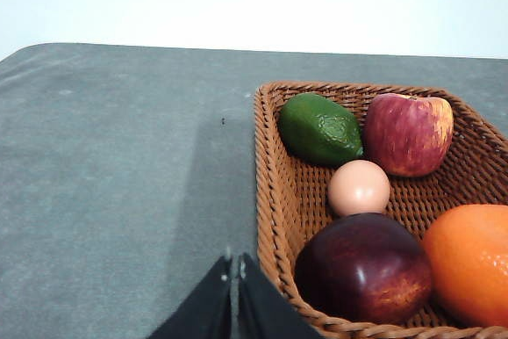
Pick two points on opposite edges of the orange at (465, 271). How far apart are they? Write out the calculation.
Actual size ≈ 6.6 cm
Endpoints: (465, 205), (465, 321)
Size in pixels = 321 − 205 = 116 px
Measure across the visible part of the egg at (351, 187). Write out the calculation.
Actual size ≈ 4.4 cm
Endpoints: (328, 190), (390, 184)
Size in pixels = √((390 − 328)² + (190 − 184)²) = 62 px
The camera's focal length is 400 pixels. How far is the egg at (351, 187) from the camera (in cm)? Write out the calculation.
Distance = focal length × actual size / size in pixels = 400 × 4.4 / 62 = 28.4 cm
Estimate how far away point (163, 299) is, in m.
0.25
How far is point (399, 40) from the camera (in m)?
0.69
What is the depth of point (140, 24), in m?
0.69
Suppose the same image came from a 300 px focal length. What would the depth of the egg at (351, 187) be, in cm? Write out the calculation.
Distance = focal length × actual size / size in pixels = 300 × 4.4 / 62 = 21.3 cm
